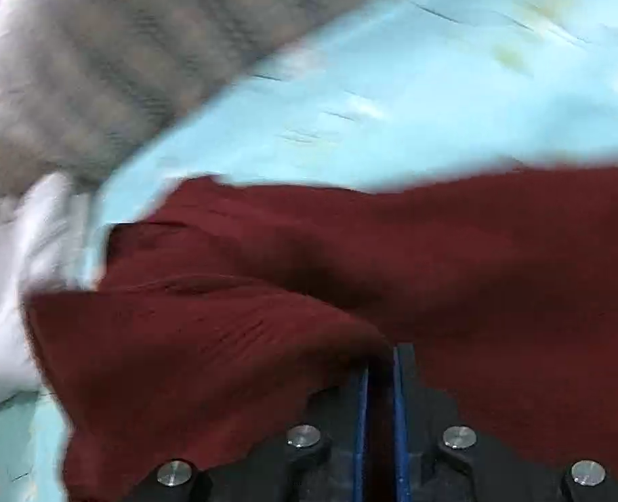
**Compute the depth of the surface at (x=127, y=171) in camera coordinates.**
about 0.50 meters

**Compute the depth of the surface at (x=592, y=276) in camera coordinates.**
about 0.14 meters

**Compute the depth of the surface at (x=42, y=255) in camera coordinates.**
about 0.50 meters

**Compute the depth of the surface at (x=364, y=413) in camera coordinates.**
about 0.09 meters

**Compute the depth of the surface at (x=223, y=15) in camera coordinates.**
about 0.34 meters

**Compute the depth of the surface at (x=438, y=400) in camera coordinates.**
about 0.09 meters

